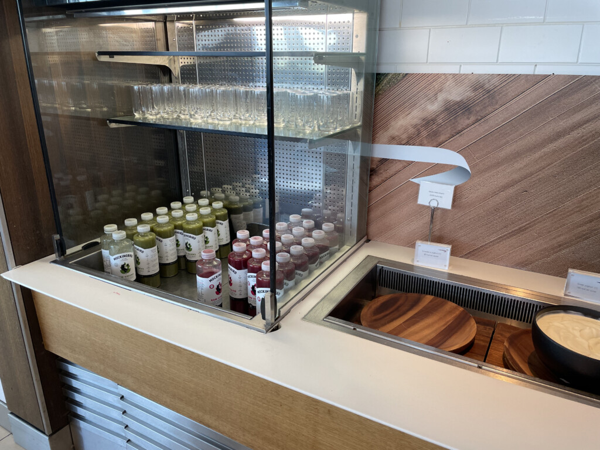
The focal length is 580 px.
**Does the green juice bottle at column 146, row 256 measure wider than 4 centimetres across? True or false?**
true

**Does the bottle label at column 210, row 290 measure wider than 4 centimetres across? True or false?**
true

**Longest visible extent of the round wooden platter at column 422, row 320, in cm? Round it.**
27 centimetres

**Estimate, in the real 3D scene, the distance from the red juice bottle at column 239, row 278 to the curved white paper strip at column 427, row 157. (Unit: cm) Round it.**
60 centimetres

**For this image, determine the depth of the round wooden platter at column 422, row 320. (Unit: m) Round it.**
1.36 metres

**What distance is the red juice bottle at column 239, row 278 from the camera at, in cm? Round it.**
142 centimetres

